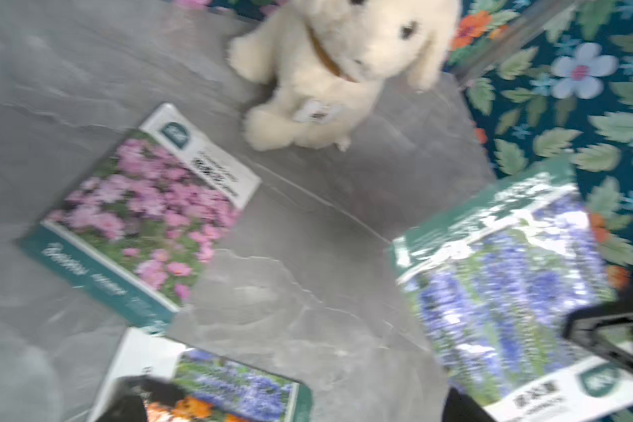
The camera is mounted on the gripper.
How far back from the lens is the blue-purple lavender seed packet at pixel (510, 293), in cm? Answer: 20.4 centimeters
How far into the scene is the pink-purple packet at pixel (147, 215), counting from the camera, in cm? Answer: 28.2 centimeters
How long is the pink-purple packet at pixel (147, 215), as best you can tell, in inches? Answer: 6.5 inches
